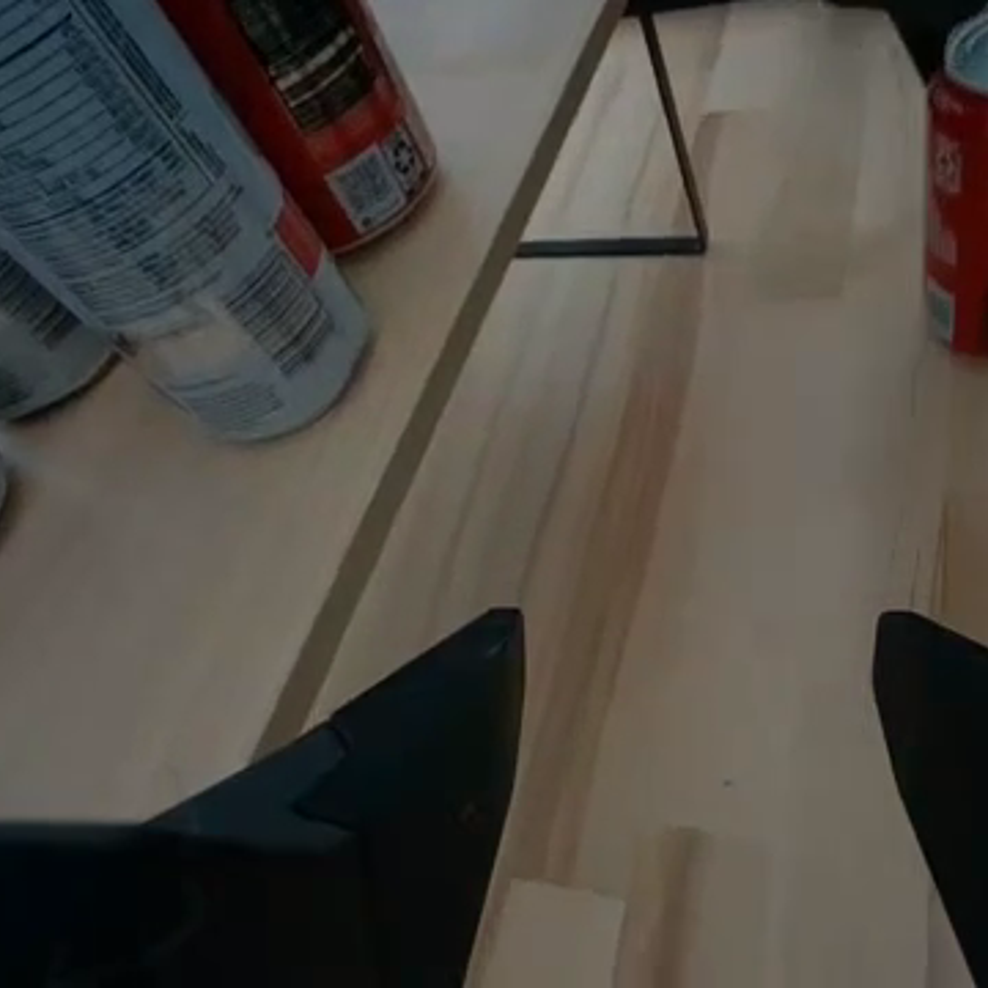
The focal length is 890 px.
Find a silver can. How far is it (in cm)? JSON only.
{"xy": [45, 97], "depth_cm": 15.9}
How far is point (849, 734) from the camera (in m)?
0.300
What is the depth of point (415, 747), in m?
0.069
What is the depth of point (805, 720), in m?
0.306
